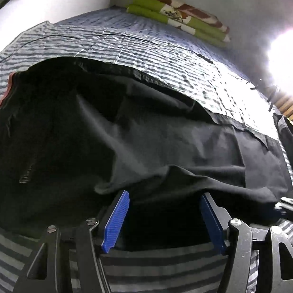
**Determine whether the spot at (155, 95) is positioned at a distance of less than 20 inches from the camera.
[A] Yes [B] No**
A

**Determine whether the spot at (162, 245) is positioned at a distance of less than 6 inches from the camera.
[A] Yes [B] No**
A

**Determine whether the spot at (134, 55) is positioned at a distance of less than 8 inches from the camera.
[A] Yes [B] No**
B

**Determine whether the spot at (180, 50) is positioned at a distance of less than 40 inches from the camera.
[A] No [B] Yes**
B

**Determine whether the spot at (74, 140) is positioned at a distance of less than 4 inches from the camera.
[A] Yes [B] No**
B

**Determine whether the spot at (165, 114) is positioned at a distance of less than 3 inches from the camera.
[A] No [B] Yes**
A

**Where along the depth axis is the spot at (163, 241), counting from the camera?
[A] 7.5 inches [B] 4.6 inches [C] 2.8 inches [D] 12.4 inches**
B

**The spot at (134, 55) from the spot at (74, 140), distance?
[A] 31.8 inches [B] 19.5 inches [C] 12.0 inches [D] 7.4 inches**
C

